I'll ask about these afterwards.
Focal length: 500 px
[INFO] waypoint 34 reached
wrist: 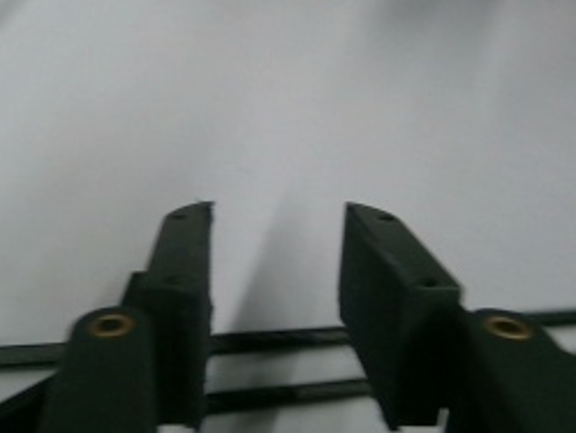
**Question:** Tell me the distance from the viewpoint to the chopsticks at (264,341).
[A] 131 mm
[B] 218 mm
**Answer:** A

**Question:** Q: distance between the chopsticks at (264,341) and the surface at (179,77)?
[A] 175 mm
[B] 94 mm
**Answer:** B

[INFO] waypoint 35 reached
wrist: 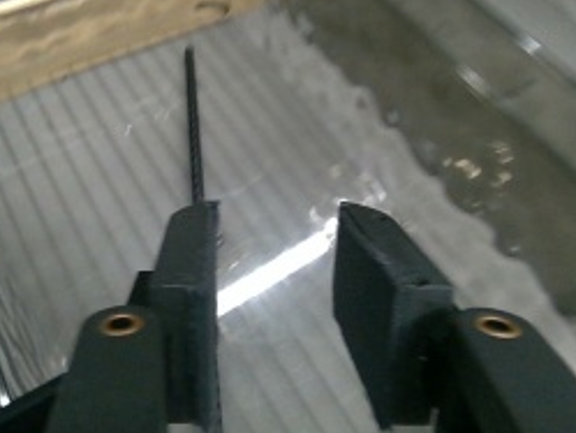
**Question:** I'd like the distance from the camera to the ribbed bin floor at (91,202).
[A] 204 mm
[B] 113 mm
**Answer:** A

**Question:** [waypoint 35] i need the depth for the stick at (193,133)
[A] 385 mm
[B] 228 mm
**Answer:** B

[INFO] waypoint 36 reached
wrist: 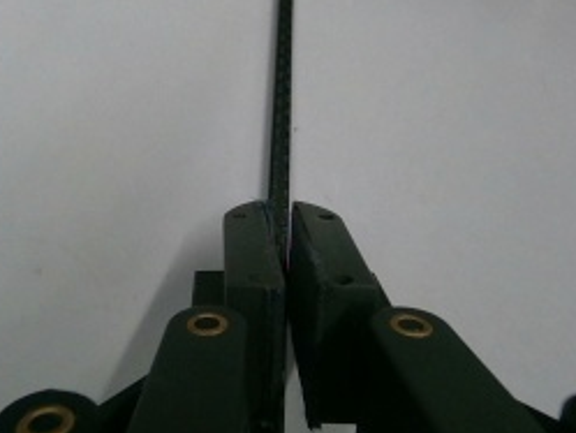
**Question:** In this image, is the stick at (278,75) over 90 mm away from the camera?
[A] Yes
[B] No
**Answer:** A

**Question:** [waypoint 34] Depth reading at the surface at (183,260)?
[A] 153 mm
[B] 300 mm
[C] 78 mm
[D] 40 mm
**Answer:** C

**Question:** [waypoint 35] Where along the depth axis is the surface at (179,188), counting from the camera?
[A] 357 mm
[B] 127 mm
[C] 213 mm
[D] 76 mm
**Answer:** C

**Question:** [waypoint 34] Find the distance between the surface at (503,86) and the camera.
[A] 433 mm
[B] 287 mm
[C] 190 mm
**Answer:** C

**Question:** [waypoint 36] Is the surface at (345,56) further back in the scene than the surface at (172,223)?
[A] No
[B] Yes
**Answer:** B

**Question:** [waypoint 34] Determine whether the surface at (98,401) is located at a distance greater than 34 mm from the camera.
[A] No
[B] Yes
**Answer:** B

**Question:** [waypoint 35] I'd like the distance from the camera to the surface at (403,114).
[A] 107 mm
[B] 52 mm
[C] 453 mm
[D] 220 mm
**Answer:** D

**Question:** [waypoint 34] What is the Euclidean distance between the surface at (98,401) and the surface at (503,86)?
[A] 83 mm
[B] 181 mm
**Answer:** B

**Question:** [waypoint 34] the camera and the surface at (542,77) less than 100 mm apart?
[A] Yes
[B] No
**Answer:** B

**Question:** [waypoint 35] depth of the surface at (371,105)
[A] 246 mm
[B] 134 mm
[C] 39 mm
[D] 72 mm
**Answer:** A

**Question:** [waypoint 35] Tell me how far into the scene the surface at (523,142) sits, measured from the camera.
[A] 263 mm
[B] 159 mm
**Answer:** B

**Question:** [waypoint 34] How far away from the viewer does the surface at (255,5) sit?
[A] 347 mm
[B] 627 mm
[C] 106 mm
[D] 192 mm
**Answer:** D

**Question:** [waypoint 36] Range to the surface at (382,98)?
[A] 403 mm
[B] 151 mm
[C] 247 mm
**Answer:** B

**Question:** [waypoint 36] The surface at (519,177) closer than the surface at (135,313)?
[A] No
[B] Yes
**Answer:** A

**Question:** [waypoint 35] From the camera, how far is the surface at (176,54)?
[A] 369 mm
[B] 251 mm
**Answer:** B

